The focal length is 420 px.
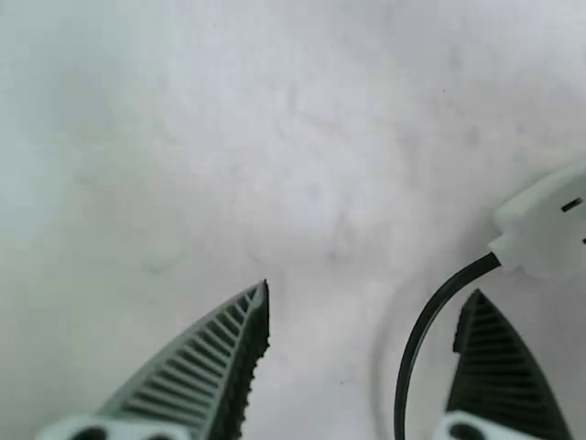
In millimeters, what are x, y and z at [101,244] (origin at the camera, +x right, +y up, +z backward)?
(-69, -11, -158)

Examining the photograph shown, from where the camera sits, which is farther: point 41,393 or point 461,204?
point 41,393

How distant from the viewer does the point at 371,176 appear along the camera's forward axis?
14.5 centimetres

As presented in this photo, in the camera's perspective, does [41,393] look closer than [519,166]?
No

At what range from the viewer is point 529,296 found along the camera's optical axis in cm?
14.0

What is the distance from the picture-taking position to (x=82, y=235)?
15.9 centimetres

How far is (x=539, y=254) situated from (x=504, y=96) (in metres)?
0.054

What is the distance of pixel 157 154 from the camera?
0.507 ft

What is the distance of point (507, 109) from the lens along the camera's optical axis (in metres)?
0.139

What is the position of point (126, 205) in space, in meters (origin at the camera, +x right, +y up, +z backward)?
(-0.059, 0.004, -0.157)

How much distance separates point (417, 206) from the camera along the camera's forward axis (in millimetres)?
144

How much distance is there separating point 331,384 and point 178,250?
0.242ft

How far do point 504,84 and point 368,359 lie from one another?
0.104 m

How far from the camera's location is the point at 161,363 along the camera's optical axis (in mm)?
94

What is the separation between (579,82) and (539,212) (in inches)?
1.76

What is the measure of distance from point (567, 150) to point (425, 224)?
51 millimetres

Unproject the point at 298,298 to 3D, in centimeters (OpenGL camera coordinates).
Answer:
(0.5, -3.0, -15.0)

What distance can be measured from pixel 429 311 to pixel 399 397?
1.25 inches

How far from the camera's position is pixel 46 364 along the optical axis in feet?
0.534

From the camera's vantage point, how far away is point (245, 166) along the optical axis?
0.494 ft
